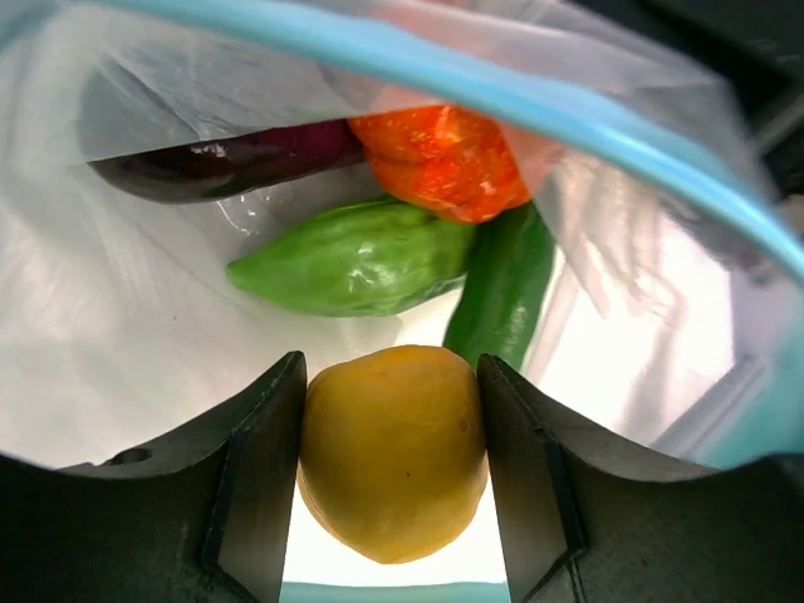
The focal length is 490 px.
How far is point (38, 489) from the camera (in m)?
0.041
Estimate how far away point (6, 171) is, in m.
0.145
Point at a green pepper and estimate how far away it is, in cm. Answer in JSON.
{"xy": [357, 256], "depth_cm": 18.1}
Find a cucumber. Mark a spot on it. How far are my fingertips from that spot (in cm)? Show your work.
Where the fingertips would meet: pixel (397, 369), depth ≈ 14.9 cm
Cucumber: pixel (503, 290), depth ≈ 19.1 cm
Ahead = object depth − fingertip depth = 19.1 − 14.9 = 4.2 cm
Right of the fingertips ≈ 4.0 cm
Down from the fingertips ≈ -2.5 cm
Distance = √(ahead² + right² + down²) = √(4.2² + 4.0² + (-2.5)²) = 6.3 cm
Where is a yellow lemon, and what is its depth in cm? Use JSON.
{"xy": [392, 454], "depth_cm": 11.7}
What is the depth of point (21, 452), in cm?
15.0
